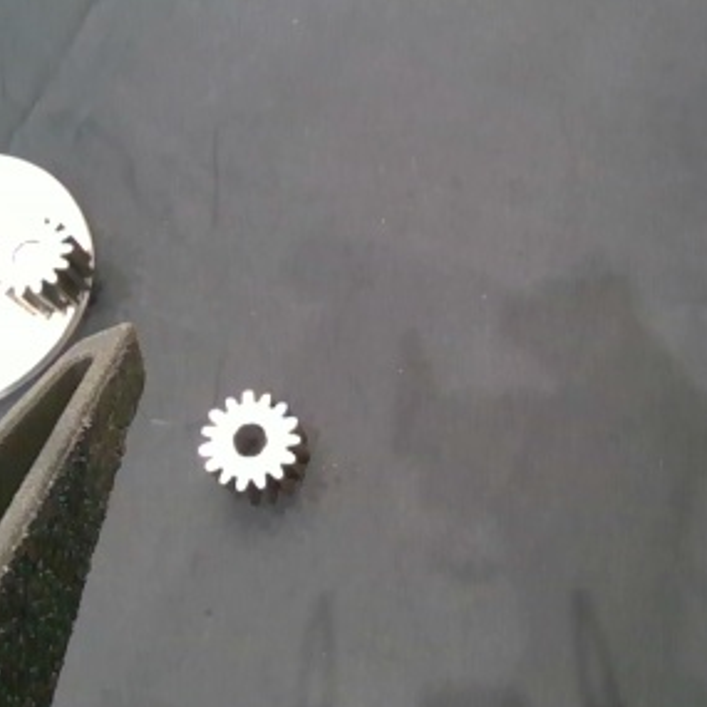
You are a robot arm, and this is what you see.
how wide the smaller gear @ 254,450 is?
4.2 centimetres

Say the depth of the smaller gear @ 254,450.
34.7 centimetres

